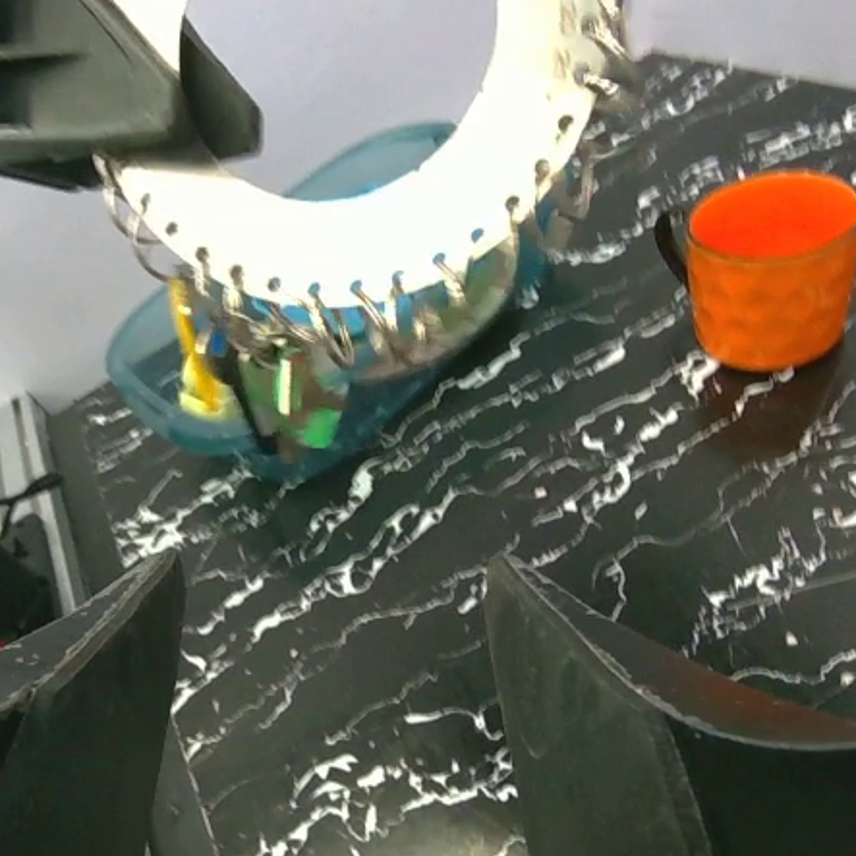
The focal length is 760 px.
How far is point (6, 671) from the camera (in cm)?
8.8
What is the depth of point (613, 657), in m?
0.092
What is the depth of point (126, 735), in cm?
10.7
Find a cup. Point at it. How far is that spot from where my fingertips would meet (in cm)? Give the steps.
Where the fingertips would meet: pixel (332, 570), depth ≈ 14.9 cm
Cup: pixel (770, 267), depth ≈ 39.9 cm
Ahead = object depth − fingertip depth = 39.9 − 14.9 = 25.0 cm
Right of the fingertips ≈ 22.9 cm
Down from the fingertips ≈ -12.8 cm
Total distance = √(ahead² + right² + down²) = √(25.0² + 22.9² + (-12.8)²) = 36.2 cm
